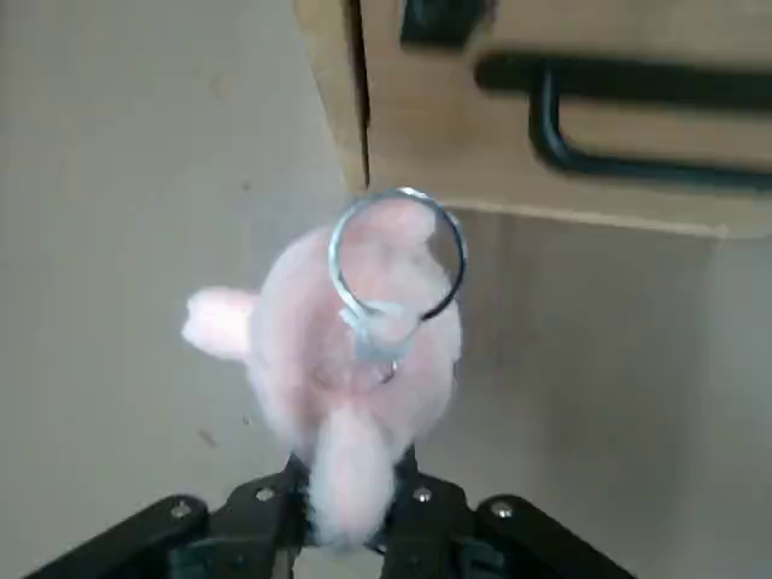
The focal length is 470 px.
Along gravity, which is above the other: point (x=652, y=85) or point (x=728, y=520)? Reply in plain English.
The one that's higher is point (x=652, y=85).
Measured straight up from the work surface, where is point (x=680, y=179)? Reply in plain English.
Relative to the work surface, the height of point (x=680, y=179) is 26 cm.
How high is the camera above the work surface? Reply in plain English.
The camera is 41 cm above the work surface.
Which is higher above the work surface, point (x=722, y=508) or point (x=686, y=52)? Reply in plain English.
The one that's higher is point (x=686, y=52).
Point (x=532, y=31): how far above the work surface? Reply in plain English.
Relative to the work surface, the height of point (x=532, y=31) is 27 cm.
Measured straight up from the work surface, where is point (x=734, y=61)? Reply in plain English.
Relative to the work surface, the height of point (x=734, y=61) is 27 cm.
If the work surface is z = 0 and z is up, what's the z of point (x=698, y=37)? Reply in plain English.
Point (x=698, y=37) is 28 cm above the work surface.
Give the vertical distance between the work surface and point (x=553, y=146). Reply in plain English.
Point (x=553, y=146) is 25 cm above the work surface.
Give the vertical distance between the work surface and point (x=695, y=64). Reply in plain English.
Point (x=695, y=64) is 27 cm above the work surface.
